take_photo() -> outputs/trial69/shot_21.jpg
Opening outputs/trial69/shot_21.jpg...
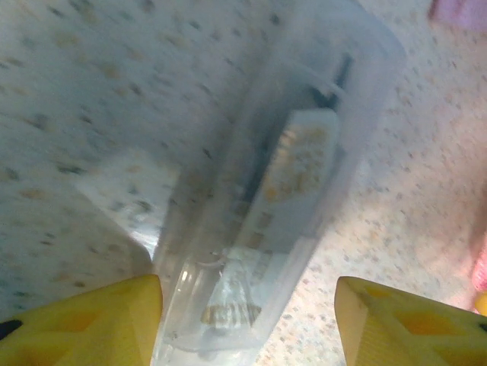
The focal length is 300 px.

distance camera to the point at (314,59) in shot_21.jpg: 97 mm
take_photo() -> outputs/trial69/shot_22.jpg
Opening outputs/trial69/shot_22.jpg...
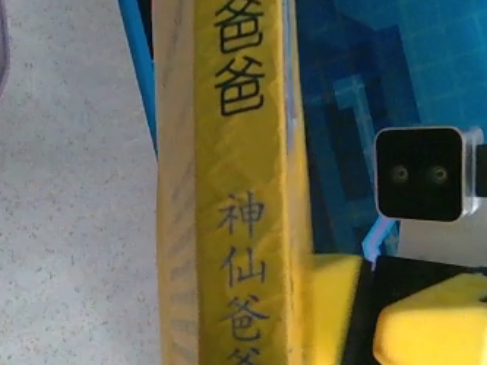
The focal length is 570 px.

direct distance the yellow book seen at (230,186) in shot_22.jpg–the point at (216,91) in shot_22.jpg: 12 mm
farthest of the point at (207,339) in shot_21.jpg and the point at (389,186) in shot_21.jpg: The point at (389,186) in shot_21.jpg
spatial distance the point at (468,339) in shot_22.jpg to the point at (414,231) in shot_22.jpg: 98 mm
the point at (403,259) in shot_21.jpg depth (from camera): 179 mm
